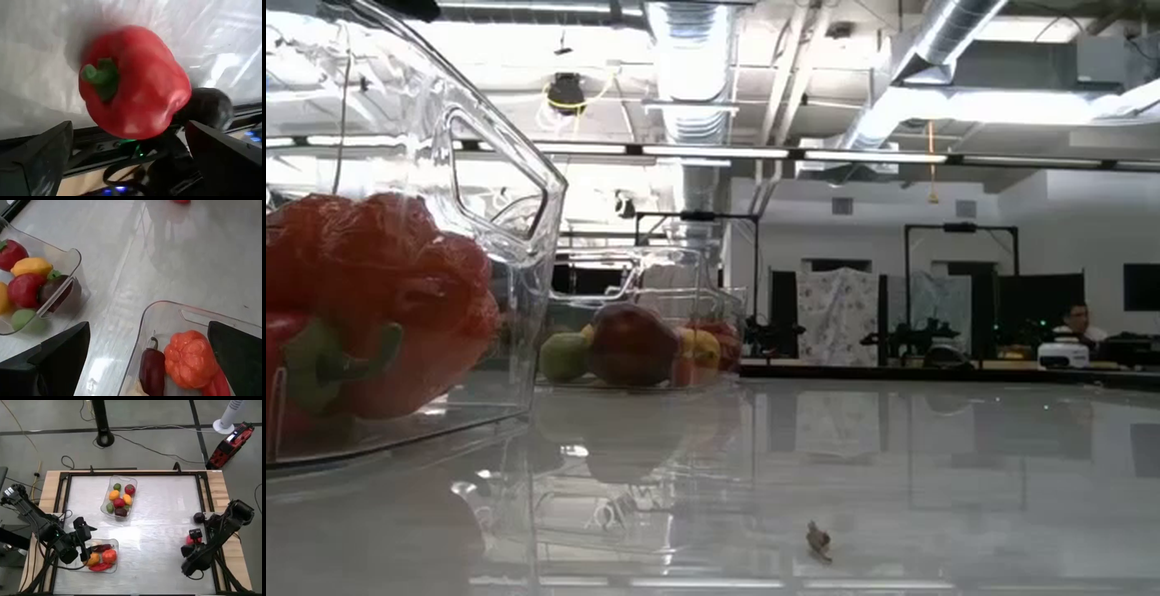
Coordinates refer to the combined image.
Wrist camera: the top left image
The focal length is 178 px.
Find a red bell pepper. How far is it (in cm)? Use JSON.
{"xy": [133, 81], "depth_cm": 11.8}
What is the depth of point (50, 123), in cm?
19.0
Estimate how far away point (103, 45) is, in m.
0.140
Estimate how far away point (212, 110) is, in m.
0.207
